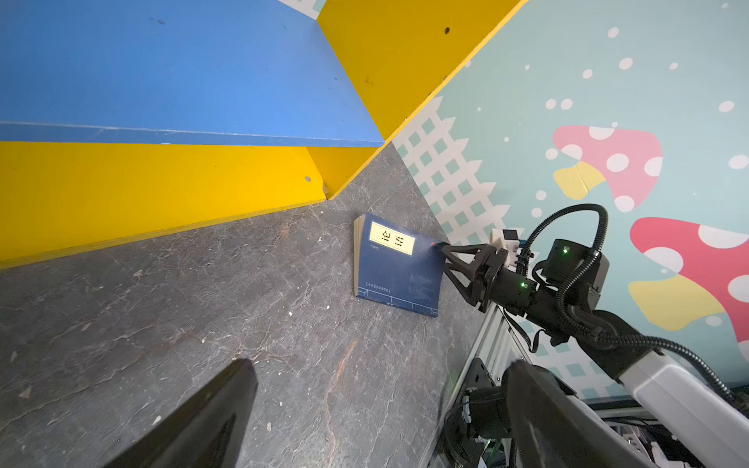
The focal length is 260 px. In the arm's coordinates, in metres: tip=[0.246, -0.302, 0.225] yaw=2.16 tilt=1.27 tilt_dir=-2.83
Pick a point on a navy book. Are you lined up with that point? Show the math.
Navy book: at (396, 268)
Where the gripper would land if it went straight down: (208, 427)
Offset right in the picture ≈ 0.205 m
Offset up in the picture ≈ 0.211 m
Picture right, in the arm's axes = (cos(yaw), sin(yaw)) = (cos(2.16), sin(2.16)) = (-0.556, 0.831)
Picture up, in the arm's axes = (-sin(yaw), cos(yaw)) = (-0.831, -0.556)
Move = offset right × picture right + offset up × picture up = 0.205 × (-0.556, 0.831) + 0.211 × (-0.831, -0.556) = (-0.289, 0.053) m
Target = tip + move = (0.246, -0.302) + (-0.289, 0.053) = (-0.043, -0.249) m
Distance to move = √((-0.289)² + 0.053²) = 0.294 m
Lined up (within 0.02 m)? 0.294 ≥ 0.02, so no
